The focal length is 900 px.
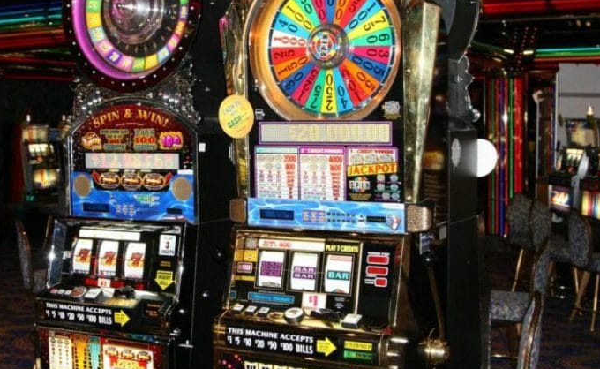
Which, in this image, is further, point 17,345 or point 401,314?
point 17,345

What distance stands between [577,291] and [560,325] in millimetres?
506

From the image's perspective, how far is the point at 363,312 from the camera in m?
3.19

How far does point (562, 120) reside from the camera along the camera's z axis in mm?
13760

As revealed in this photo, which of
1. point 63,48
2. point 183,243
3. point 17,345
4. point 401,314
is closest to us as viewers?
point 401,314

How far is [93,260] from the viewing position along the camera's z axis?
3.95 meters

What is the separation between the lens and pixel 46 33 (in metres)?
8.00

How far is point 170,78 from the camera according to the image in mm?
3903

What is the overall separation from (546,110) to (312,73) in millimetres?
11069

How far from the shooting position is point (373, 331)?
309 cm

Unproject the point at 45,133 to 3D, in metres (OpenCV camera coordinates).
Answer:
(-3.98, -0.80, 13.91)

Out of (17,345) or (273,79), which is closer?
(273,79)

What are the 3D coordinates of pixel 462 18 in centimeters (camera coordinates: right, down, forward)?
(62, -63, 350)

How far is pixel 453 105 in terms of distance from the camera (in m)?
3.46

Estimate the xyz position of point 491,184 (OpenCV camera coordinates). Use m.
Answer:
(2.56, 0.00, 12.17)

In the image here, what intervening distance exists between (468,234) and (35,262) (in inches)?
311

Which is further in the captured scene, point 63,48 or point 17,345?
point 63,48

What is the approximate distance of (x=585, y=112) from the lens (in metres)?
16.1

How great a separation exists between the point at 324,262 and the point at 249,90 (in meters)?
0.73

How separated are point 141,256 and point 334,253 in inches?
38.7

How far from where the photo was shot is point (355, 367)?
123 inches

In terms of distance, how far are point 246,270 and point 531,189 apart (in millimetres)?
10353

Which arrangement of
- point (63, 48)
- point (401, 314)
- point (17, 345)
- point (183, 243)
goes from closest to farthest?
point (401, 314)
point (183, 243)
point (17, 345)
point (63, 48)
